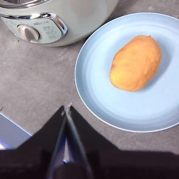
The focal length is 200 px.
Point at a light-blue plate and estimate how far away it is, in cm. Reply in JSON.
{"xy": [170, 108], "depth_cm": 29.1}
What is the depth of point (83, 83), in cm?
34.7
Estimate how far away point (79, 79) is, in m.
0.346
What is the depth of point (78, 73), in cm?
35.0
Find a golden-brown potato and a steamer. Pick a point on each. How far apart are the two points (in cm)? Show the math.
Golden-brown potato: at (135, 62), depth ≈ 28.0 cm
Steamer: at (95, 6), depth ≈ 32.6 cm
Difference across the image ≈ 10.7 cm
Depth difference = 32.6 − 28.0 = 4.6 cm
Total distance = √(difference across the image² + depth difference²) = √(10.7² + 4.6²) = 11.6 cm
